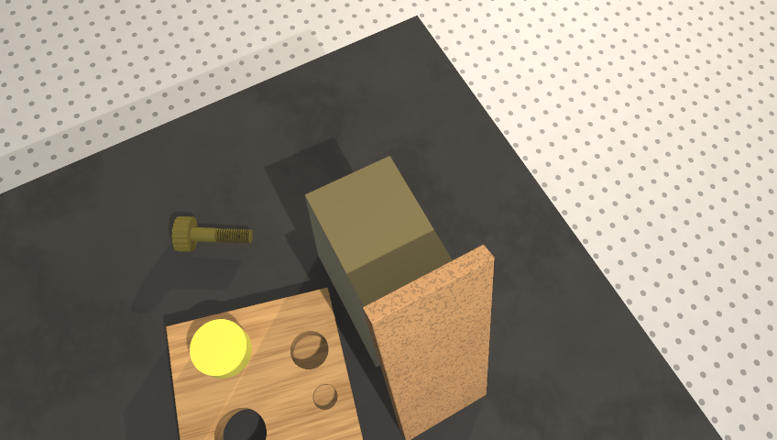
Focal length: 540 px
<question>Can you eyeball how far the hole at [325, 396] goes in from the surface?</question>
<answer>8 millimeters</answer>
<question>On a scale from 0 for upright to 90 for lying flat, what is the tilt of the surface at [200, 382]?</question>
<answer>90°</answer>
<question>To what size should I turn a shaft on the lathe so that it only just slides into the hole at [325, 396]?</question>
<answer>18 millimeters</answer>
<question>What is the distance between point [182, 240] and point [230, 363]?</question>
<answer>113 millimeters</answer>
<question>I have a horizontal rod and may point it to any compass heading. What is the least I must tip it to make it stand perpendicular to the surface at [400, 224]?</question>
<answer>90°</answer>
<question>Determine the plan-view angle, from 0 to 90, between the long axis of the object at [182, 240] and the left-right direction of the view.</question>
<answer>1°</answer>
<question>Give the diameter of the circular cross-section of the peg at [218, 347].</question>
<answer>39 millimeters</answer>
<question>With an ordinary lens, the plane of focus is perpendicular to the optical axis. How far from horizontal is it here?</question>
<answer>21°</answer>
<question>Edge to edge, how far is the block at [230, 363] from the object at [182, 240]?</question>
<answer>55 millimeters</answer>
